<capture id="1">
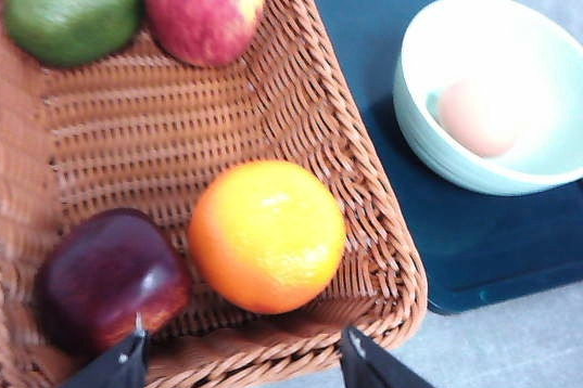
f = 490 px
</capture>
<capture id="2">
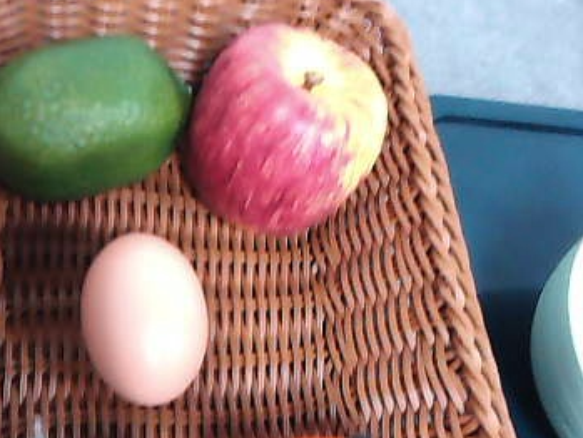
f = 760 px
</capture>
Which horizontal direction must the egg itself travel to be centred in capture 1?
left
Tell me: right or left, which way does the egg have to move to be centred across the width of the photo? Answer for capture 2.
right
